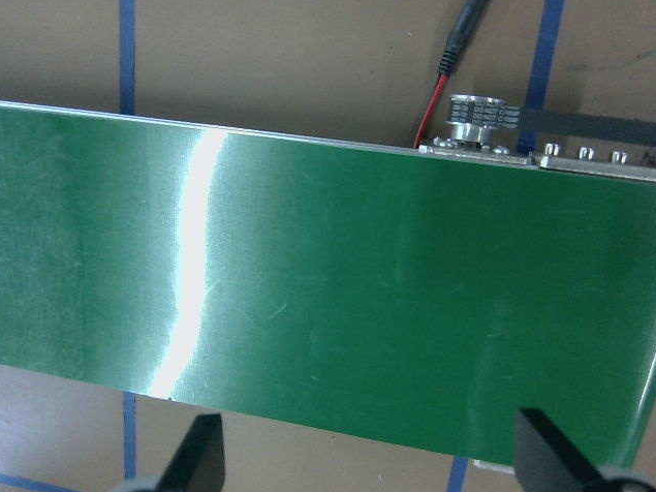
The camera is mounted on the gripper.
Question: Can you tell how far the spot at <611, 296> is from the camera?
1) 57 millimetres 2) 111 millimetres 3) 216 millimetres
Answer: 3

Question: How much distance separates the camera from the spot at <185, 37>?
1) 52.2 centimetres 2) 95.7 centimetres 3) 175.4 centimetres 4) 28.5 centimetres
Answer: 4

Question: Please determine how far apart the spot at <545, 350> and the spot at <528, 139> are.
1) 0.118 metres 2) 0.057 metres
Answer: 1

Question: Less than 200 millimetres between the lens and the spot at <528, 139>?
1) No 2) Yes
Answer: 1

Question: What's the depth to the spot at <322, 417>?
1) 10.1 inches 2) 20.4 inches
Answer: 1

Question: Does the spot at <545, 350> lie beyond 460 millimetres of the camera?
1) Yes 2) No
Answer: 2

